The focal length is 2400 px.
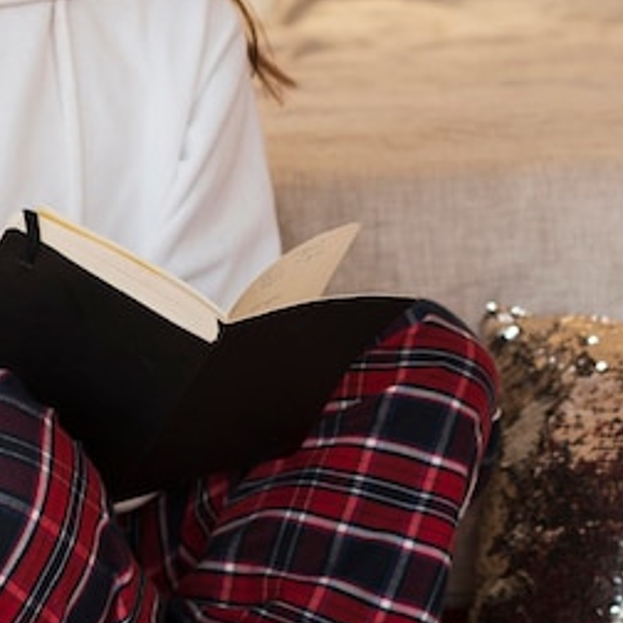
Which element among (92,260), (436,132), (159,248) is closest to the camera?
(92,260)

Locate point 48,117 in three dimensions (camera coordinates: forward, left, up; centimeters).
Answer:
(165, 18, 13)

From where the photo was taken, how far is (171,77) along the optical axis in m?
1.68

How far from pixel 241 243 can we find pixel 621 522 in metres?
0.32

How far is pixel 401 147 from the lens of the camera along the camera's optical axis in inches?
76.2

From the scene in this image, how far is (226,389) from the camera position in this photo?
1414 millimetres

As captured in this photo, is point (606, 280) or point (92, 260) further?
point (606, 280)

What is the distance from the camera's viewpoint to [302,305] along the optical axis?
1.37 meters

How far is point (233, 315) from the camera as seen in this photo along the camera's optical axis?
1.39 metres

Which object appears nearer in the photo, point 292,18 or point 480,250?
point 480,250

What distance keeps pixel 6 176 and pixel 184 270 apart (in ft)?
0.45

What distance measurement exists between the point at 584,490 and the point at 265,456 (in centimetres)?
24

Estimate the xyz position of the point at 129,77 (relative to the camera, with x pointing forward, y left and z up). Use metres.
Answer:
(1.69, 0.13, 0.16)

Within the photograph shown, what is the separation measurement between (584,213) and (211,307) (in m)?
0.53

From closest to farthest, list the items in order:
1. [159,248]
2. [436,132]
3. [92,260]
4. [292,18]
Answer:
[92,260] → [159,248] → [436,132] → [292,18]

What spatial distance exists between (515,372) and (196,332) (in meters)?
0.48

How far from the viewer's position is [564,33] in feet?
8.77

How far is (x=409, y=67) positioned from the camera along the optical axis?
246 cm

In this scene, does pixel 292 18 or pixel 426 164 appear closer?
pixel 426 164

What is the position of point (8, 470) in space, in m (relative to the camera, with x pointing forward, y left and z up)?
(1.33, 0.17, -0.09)

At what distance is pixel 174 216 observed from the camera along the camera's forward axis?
163 cm

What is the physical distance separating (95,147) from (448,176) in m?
0.30

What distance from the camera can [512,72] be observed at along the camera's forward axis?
2.38 metres
